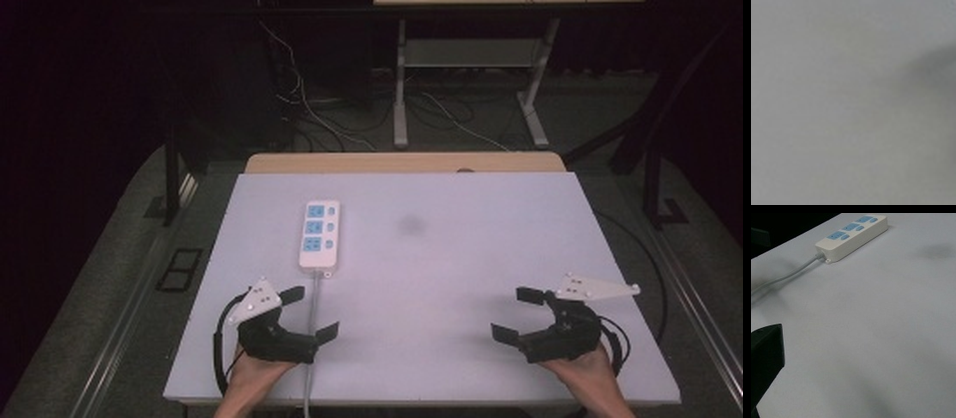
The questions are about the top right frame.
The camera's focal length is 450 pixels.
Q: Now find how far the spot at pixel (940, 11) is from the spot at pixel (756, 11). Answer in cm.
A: 23.2cm.
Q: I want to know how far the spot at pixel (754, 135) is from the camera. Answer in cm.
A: 25.9cm.
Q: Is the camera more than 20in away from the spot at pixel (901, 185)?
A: No.
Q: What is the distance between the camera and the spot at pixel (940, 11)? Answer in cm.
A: 54.7cm.
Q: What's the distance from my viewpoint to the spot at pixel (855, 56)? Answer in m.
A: 0.387m.
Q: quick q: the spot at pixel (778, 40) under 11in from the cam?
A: No.
